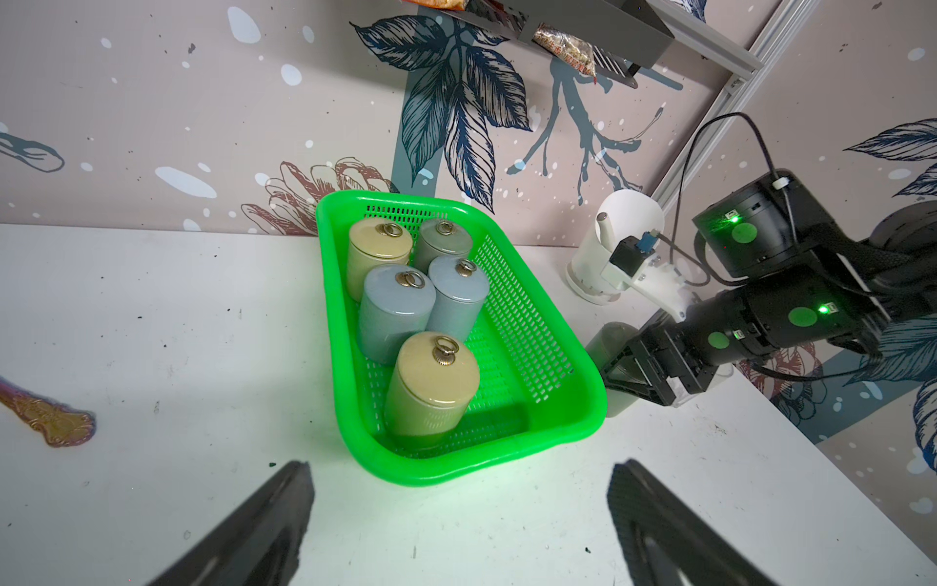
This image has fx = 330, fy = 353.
Input: Whats the length of the grey tea canister at 398,300
[1] 18.0 cm
[2] 50.5 cm
[3] 30.1 cm
[4] 10.7 cm
Output: [4] 10.7 cm
Input: Jaw opening for the grey tea canister at 398,300?
[1] 7.2 cm
[2] 11.5 cm
[3] 4.6 cm
[4] 2.9 cm
Output: [1] 7.2 cm
Input: Tell me how far it is between the green basket at 538,404 and the grey tea canister at 398,300.
[1] 86.3 cm
[2] 20.4 cm
[3] 9.9 cm
[4] 41.9 cm
Output: [2] 20.4 cm
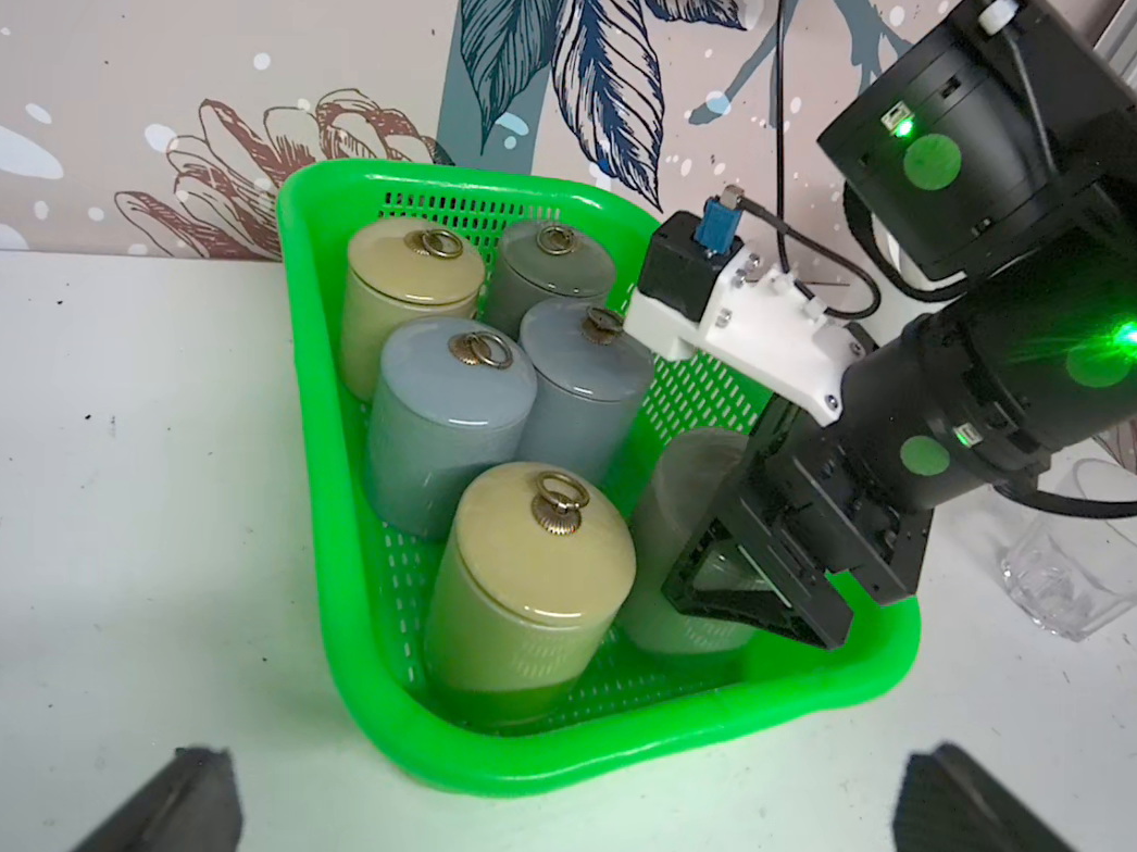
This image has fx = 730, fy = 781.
Input: Tell me how far it is between the green basket at 704,711 and the grey tea canister at 458,376.
[1] 25.0 cm
[2] 17.9 cm
[3] 35.1 cm
Output: [2] 17.9 cm
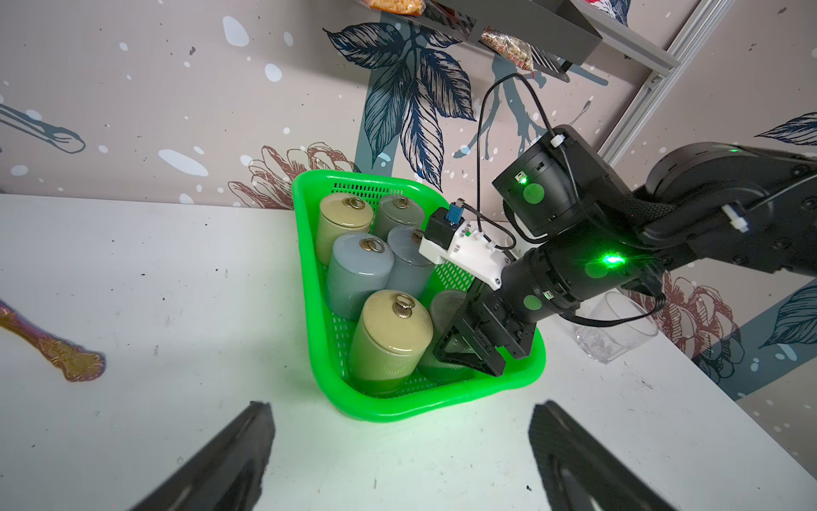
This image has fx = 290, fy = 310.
Input: Tell me how far it is between the green basket at 421,394 and the grey tea canister at 361,261.
[1] 25.4 cm
[2] 16.1 cm
[3] 10.2 cm
[4] 6.5 cm
Output: [2] 16.1 cm
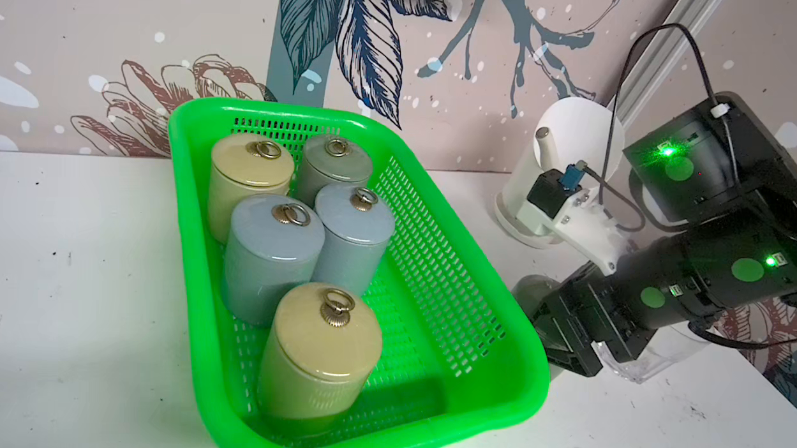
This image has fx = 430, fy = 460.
Input: Tell me how far it is between the beige canister at 323,343 and the grey tea canister at 277,235.
[1] 19.2 cm
[2] 10.1 cm
[3] 36.8 cm
[4] 5.3 cm
Output: [2] 10.1 cm
